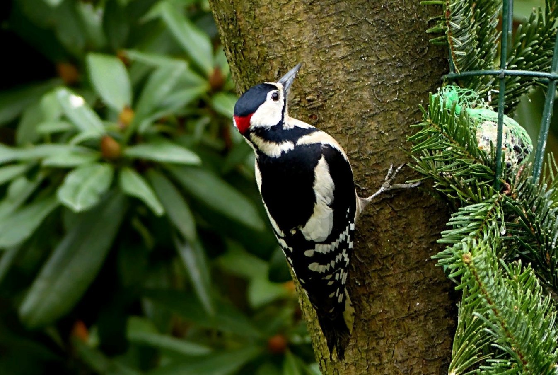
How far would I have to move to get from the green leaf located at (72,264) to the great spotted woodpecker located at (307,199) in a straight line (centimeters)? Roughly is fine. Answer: approx. 31 centimeters
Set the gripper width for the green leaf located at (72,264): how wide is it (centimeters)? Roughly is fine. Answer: approx. 5 centimeters
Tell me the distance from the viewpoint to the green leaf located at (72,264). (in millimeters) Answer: approx. 937 millimeters
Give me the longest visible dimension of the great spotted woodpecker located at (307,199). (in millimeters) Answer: approx. 205 millimeters
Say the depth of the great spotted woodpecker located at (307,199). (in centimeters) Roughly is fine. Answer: approx. 73 centimeters
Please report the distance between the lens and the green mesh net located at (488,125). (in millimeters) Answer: approx. 662 millimeters
